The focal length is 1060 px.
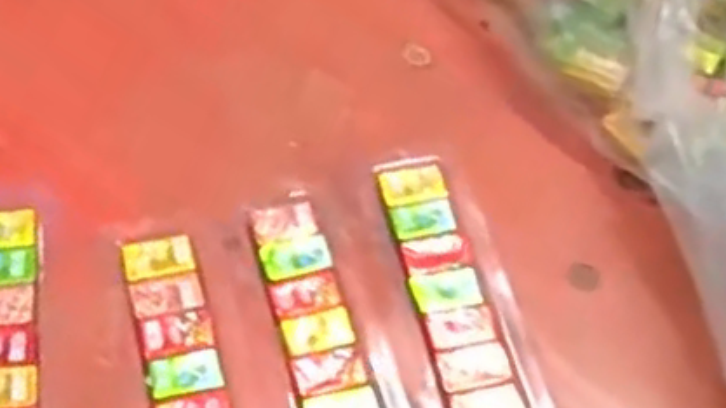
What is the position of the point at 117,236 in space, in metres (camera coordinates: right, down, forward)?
(-0.096, 0.013, 0.419)

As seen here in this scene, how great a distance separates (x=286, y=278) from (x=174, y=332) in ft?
0.15

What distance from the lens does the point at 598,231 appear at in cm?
44.1

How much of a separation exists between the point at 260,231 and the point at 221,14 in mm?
137

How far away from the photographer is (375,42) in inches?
19.65

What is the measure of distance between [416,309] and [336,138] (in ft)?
0.31

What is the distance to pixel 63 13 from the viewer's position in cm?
51.2

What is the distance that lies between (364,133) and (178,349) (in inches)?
5.11

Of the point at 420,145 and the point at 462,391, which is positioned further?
the point at 420,145

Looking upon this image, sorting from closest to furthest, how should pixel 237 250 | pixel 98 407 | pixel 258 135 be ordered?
pixel 98 407 < pixel 237 250 < pixel 258 135

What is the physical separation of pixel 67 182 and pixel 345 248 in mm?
119

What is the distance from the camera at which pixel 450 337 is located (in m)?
0.40

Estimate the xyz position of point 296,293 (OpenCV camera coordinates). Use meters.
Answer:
(-0.025, 0.034, 0.406)

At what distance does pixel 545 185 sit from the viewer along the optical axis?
1.468 ft

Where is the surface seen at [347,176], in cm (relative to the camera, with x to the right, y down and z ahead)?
(-0.6, -1.1, 44.4)

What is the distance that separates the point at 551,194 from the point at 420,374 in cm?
10.6

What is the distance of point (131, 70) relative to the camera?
0.49 meters

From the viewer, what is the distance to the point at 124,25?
0.51m

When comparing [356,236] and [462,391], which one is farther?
[356,236]

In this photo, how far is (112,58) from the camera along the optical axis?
0.49 m

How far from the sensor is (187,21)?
510 mm

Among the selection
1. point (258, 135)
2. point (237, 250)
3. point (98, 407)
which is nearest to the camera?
point (98, 407)

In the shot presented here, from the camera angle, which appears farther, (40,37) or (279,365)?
(40,37)
